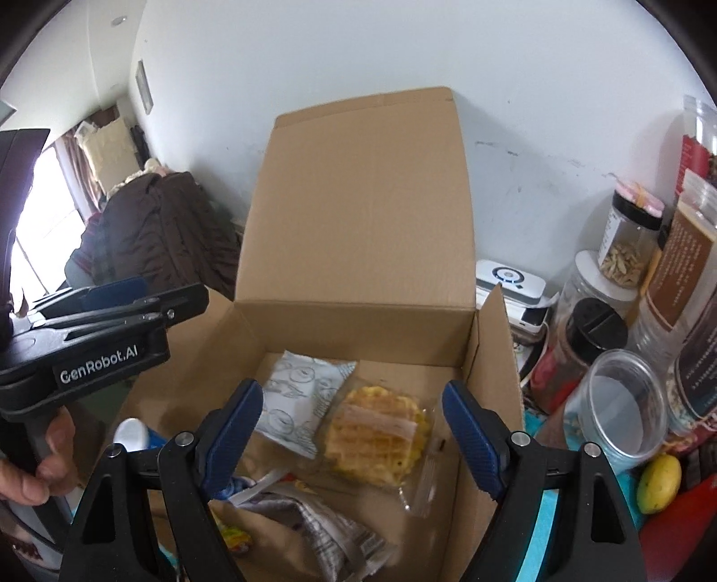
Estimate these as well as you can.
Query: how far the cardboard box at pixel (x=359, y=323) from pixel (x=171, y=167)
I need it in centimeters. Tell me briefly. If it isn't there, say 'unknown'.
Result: The Euclidean distance from the cardboard box at pixel (x=359, y=323) to pixel (x=171, y=167) measures 183.3 centimetres.
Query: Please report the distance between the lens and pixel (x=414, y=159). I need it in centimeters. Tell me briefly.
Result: Pixel (x=414, y=159) lies at roughly 22.5 centimetres from the camera.
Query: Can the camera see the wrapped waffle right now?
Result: yes
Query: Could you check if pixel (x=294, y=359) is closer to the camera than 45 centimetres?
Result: yes
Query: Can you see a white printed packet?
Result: yes
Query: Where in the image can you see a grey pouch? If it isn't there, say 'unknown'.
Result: (x=332, y=533)
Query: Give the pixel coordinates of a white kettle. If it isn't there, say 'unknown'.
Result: unknown
